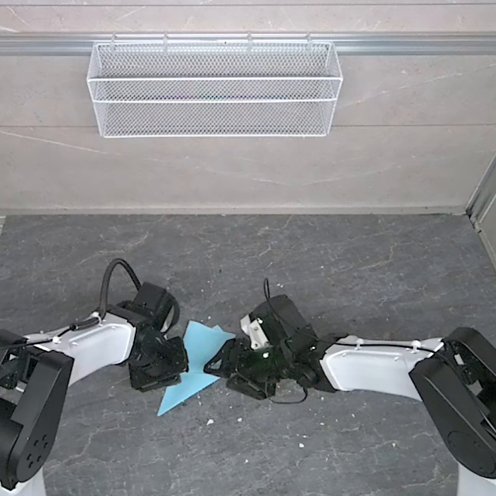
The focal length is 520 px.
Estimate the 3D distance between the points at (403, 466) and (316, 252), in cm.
47.8
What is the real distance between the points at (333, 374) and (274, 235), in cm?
54.7
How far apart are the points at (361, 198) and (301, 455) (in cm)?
65.2
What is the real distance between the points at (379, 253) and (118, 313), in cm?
68.1
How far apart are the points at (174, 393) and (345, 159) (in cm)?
63.1
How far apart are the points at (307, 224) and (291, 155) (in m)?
0.170
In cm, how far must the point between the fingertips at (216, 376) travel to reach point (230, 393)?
4.2
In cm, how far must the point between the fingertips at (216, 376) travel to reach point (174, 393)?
8.1
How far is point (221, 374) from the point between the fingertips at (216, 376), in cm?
9.0
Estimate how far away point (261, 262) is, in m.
1.144
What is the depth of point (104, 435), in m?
0.895
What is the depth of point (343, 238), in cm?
119.2
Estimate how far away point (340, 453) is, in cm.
87.5
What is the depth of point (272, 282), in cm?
110.7
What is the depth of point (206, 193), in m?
1.239
